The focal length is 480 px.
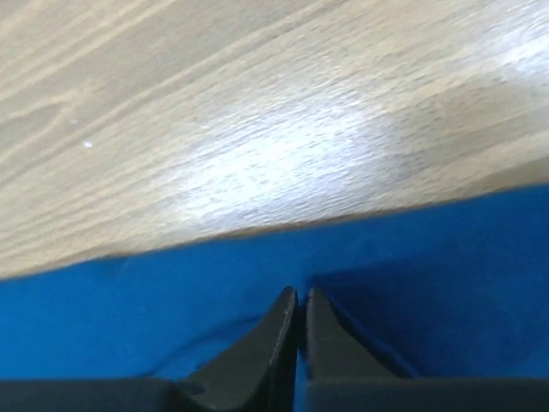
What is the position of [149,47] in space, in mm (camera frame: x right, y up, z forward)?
(-46, 60, 189)

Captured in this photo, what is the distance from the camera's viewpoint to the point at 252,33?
0.562ft

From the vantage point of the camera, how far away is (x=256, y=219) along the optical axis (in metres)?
0.18

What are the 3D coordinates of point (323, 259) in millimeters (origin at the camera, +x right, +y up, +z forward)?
(17, -19, 168)

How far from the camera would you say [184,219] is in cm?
19.7

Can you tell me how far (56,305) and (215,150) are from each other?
4.16 inches

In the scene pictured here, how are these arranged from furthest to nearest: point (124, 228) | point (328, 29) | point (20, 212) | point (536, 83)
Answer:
1. point (20, 212)
2. point (124, 228)
3. point (328, 29)
4. point (536, 83)

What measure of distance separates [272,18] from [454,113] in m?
0.07

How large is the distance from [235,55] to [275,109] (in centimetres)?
2.4

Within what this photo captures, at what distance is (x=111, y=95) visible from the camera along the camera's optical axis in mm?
200

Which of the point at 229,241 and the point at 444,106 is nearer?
the point at 444,106

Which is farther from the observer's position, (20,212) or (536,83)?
(20,212)

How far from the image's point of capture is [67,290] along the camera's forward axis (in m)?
0.22

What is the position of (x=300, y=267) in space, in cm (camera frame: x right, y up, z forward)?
(0.9, -2.2, 17.1)

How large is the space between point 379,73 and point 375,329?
0.09 metres

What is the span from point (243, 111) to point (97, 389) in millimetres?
151

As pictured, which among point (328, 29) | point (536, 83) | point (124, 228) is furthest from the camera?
point (124, 228)

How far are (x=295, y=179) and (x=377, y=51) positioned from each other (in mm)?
51

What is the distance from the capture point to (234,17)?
0.17 meters

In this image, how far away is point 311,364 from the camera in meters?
0.09

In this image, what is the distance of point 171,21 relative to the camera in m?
0.18

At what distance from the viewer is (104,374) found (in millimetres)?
211

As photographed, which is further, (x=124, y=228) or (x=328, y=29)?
(x=124, y=228)
